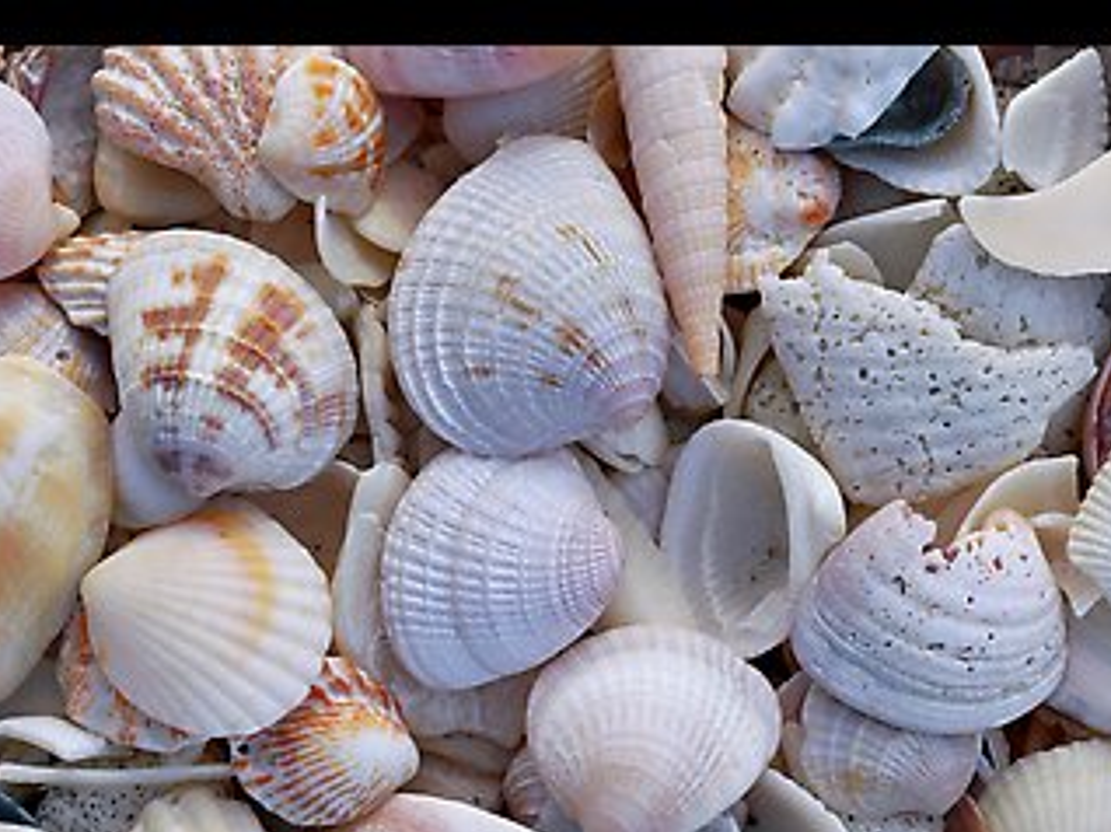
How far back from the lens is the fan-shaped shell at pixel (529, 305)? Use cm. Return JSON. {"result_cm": 47.8}
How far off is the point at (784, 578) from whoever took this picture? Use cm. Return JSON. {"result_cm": 50.0}
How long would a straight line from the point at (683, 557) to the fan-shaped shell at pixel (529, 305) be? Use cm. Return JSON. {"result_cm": 4.0}
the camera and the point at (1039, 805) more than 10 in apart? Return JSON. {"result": true}
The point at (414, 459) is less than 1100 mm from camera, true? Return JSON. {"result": true}
